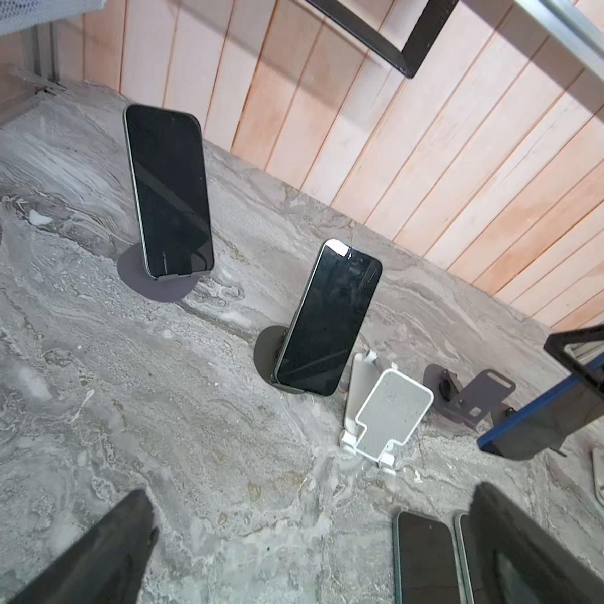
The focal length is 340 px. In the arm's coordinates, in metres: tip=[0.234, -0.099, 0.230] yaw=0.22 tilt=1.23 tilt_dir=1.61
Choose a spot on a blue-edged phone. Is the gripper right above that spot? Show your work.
Blue-edged phone: pixel (538, 426)
Spot straight below the gripper: (169, 587)
Gap right in the picture: about 0.263 m
Gap up in the picture: about 0.101 m
Picture right, in the arm's axes = (cos(yaw), sin(yaw)) = (cos(0.22), sin(0.22)) = (0.976, 0.218)
Picture up, in the arm's axes = (-sin(yaw), cos(yaw)) = (-0.218, 0.976)
Move = gap right * picture right + gap up * picture up = 0.263 * (0.976, 0.218) + 0.101 * (-0.218, 0.976) = (0.235, 0.156) m
New position = tip + move = (0.234, -0.099) + (0.235, 0.156) = (0.469, 0.057) m
Distance to move = sqrt(0.235^2 + 0.156^2) = 0.282 m
Lined up (within 0.02 m)? 0.282 >= 0.02, so no
